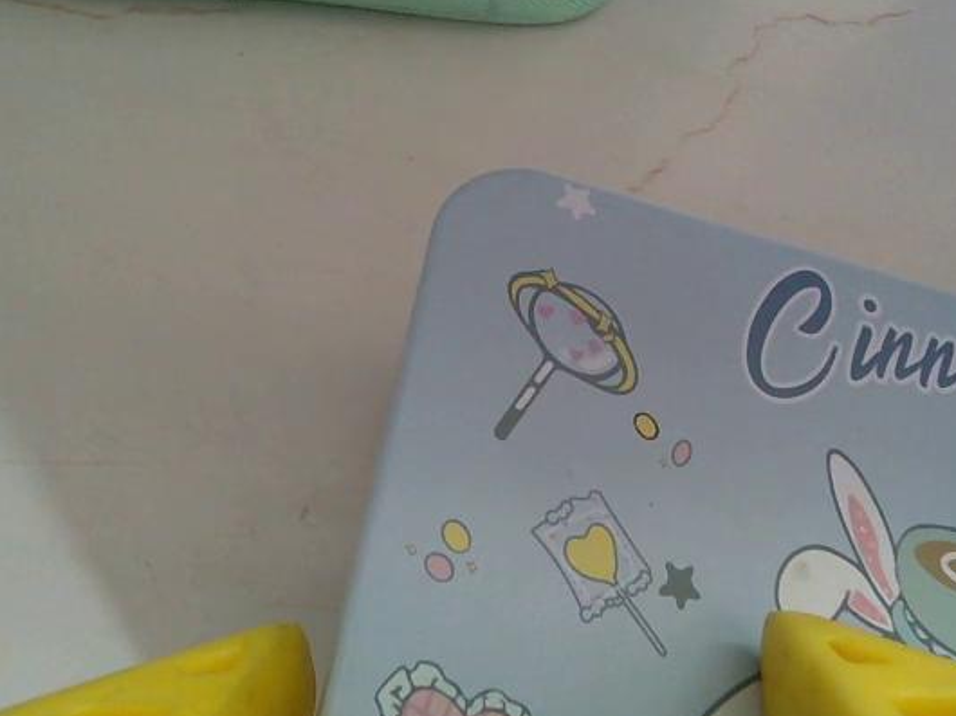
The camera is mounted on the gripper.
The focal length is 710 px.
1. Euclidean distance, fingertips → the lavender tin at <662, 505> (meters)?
0.027
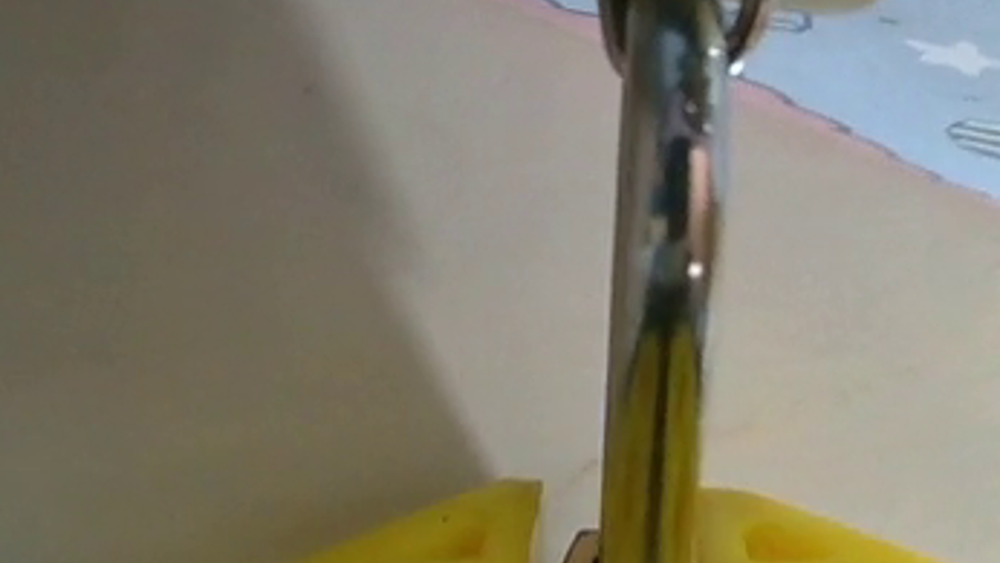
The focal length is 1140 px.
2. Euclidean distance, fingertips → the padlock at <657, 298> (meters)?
0.041
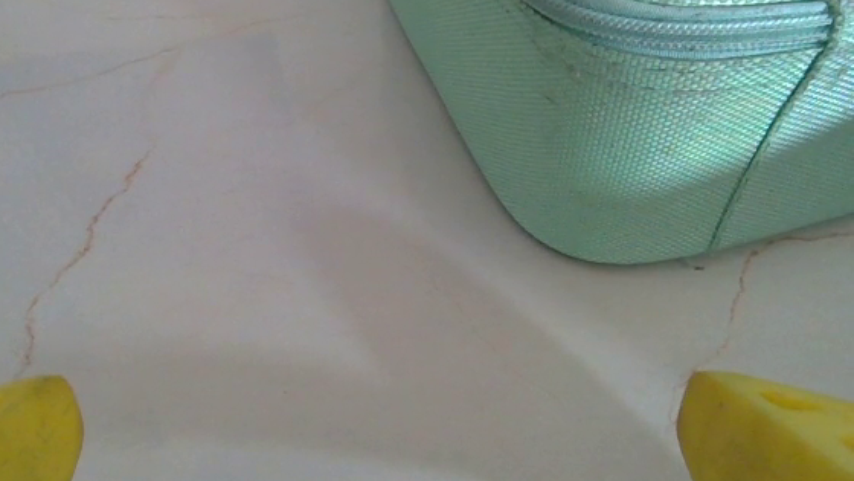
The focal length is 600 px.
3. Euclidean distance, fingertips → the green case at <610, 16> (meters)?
0.094
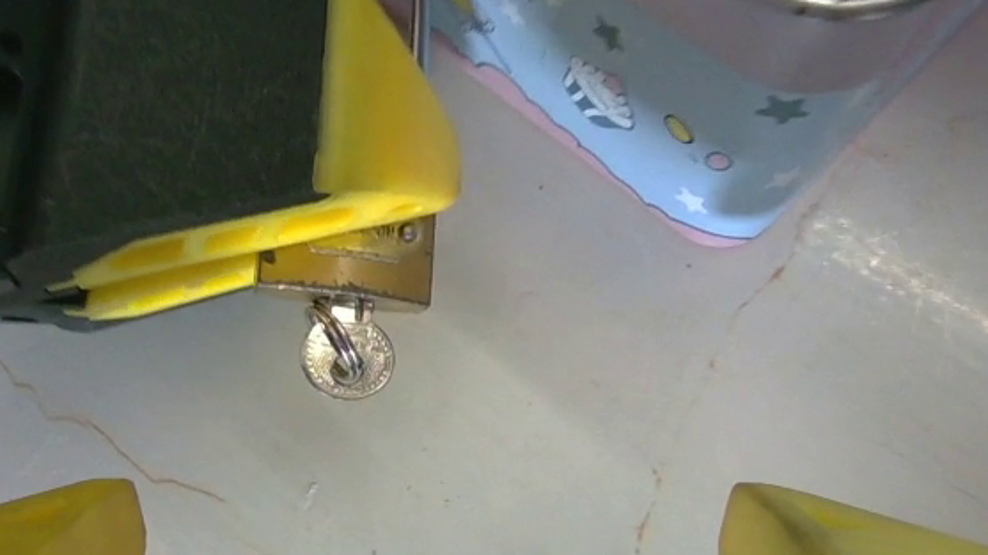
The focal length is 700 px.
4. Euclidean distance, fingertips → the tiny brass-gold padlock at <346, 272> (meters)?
0.041
